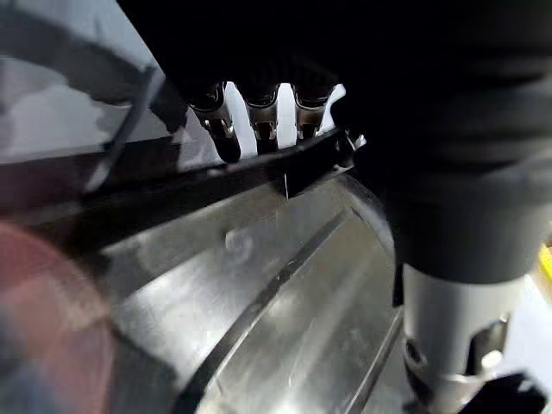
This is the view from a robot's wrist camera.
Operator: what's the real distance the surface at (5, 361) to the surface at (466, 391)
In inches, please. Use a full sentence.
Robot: The distance of the surface at (5, 361) from the surface at (466, 391) is about 6.4 inches.
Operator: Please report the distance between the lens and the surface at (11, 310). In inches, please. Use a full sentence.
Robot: From where the picture was taken, the surface at (11, 310) is about 4.3 inches away.
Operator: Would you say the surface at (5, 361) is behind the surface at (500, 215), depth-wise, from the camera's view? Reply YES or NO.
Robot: YES.
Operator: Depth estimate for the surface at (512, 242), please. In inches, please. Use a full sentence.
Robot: The distance between the lens and the surface at (512, 242) is 2.1 inches.
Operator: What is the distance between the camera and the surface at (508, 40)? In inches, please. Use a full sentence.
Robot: Seen from the camera, the surface at (508, 40) lies at a depth of 1.5 inches.
